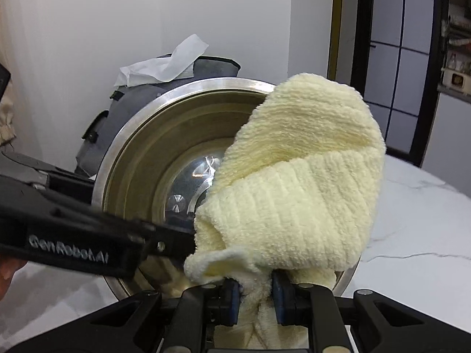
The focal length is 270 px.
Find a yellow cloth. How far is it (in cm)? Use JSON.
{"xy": [293, 194], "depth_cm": 11.3}
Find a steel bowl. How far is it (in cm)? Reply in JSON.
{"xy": [156, 171], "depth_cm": 14.3}
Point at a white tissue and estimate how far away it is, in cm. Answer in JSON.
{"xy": [177, 67], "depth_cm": 56.1}
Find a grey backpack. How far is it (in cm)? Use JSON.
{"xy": [128, 102], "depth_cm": 55.0}
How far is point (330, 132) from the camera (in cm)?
11.2
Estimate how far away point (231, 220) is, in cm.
11.4
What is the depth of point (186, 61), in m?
0.560
